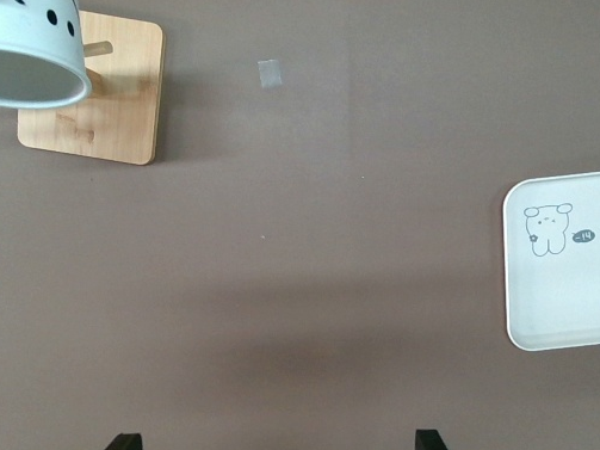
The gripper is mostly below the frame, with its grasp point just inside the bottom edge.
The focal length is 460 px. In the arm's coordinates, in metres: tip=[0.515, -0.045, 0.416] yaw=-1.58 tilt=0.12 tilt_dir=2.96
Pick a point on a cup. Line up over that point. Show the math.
Cup: at (5, 45)
Where the gripper would land: (309, 247)
Gap right in the image ~ -0.162 m
Gap up in the image ~ 0.169 m
Image right, in the arm's axes = (cos(yaw), sin(yaw)) = (cos(-1.58), sin(-1.58)) = (-0.009, -1.000)
Image up, in the arm's axes = (-sin(yaw), cos(yaw)) = (1.000, -0.009)
Move = gap right * image right + gap up * image up = -0.162 * (-0.009, -1.000) + 0.169 * (1.000, -0.009) = (0.170, 0.160) m
New position = tip + move = (0.515, -0.045) + (0.170, 0.160) = (0.685, 0.115) m
Length of the move = sqrt(0.170**2 + 0.160**2) = 0.233 m
Already lined up (within 0.02 m)? 0.233 >= 0.02, so no
